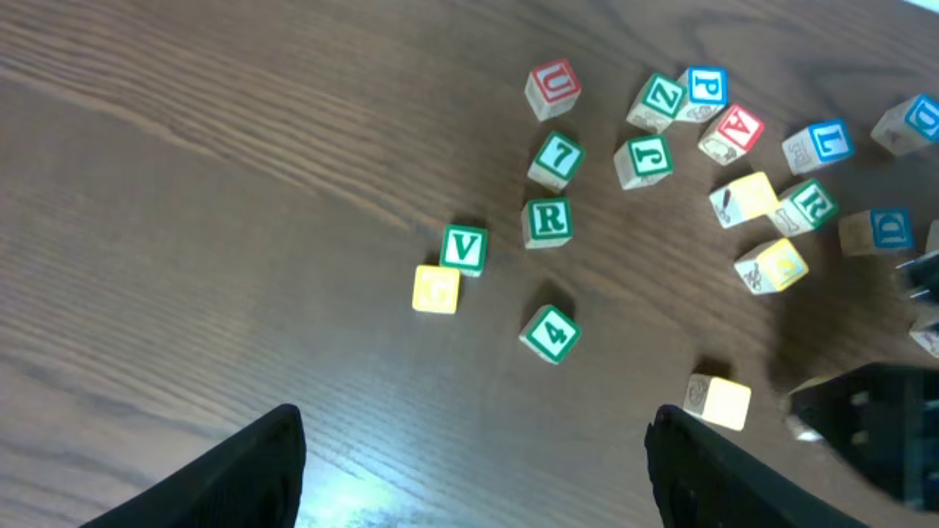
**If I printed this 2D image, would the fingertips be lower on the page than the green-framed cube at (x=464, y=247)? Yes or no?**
yes

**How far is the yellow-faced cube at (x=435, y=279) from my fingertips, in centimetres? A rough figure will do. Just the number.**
24

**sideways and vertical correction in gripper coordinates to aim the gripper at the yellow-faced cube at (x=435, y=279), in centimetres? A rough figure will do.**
left: 3 and down: 8

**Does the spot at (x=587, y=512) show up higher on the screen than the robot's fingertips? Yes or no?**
no

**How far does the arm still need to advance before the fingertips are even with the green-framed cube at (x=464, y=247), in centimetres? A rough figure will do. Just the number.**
24

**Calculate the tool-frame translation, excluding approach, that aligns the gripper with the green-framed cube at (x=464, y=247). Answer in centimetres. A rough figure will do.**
left: 1 and down: 6

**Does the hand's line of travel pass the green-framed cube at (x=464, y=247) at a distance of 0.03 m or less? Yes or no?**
no

